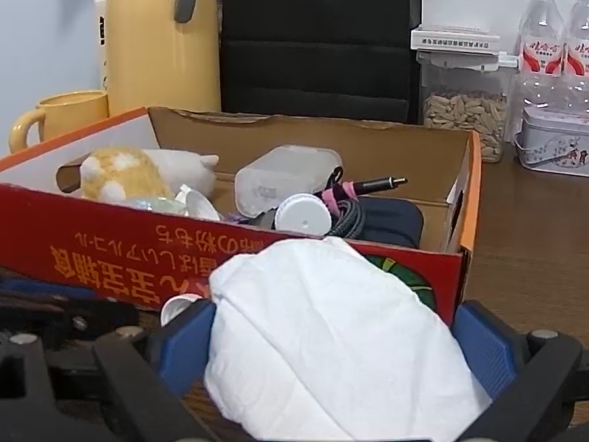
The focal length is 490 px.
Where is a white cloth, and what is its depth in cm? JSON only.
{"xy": [324, 349], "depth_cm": 11.9}
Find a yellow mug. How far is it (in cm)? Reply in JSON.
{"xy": [68, 111], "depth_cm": 49.9}
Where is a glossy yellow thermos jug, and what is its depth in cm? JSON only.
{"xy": [163, 43], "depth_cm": 48.7}
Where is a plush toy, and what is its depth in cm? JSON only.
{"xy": [115, 173], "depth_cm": 32.8}
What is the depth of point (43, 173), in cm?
33.8
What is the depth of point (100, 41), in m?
0.582
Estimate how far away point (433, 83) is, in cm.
55.0
